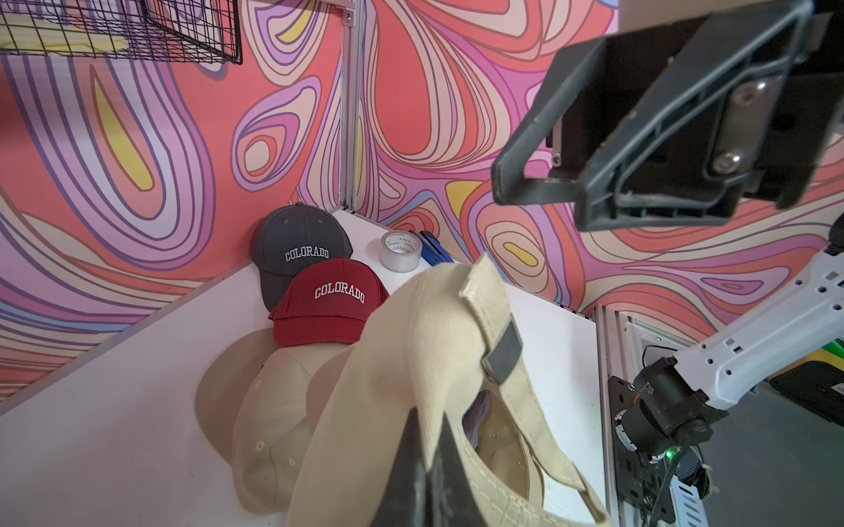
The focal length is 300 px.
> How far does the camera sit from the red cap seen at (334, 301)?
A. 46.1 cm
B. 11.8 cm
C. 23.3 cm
A
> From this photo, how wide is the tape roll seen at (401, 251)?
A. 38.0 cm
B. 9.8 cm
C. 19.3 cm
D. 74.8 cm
B
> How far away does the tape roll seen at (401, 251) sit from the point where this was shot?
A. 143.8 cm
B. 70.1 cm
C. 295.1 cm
B
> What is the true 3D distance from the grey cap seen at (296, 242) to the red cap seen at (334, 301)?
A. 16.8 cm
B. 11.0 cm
A
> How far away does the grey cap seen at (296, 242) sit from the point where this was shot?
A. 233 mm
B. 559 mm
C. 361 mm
B
